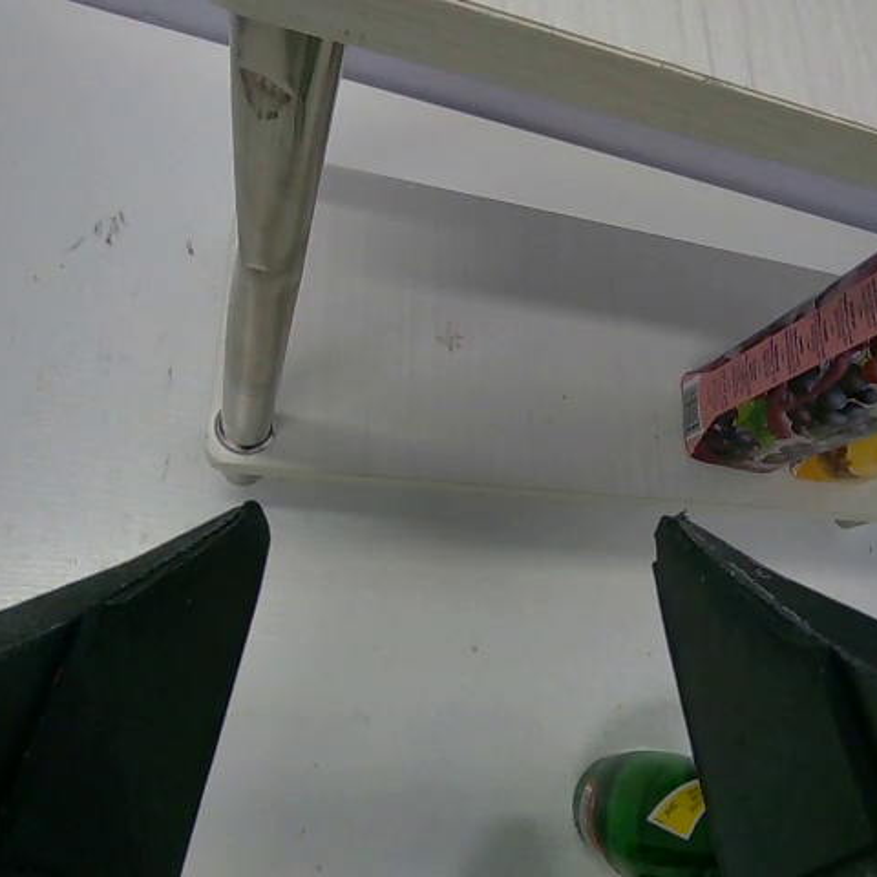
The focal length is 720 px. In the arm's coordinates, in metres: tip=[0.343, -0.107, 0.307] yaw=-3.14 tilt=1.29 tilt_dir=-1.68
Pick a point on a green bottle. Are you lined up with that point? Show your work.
Green bottle: at (638, 803)
Where the gripper would land if lowered straight down: (296, 657)
Gap right in the picture ≈ 0.169 m
Gap up in the picture ≈ -0.071 m
Picture right, in the arm's axes = (cos(yaw), sin(yaw)) = (cos(-3.14), sin(-3.14)) = (-1.000, -0.002)
Picture up, in the arm's axes = (-sin(yaw), cos(yaw)) = (0.002, -1.000)
Move = gap right × picture right + gap up × picture up = 0.169 × (-1.000, -0.002) + (-0.071) × (0.002, -1.000) = (-0.169, 0.071) m
Goal = tip + move = (0.343, -0.107) + (-0.169, 0.071) = (0.174, -0.036) m
Distance to move = √((-0.169)² + 0.071²) = 0.183 m
Lined up (within 0.02 m)? 0.183 ≥ 0.02, so no
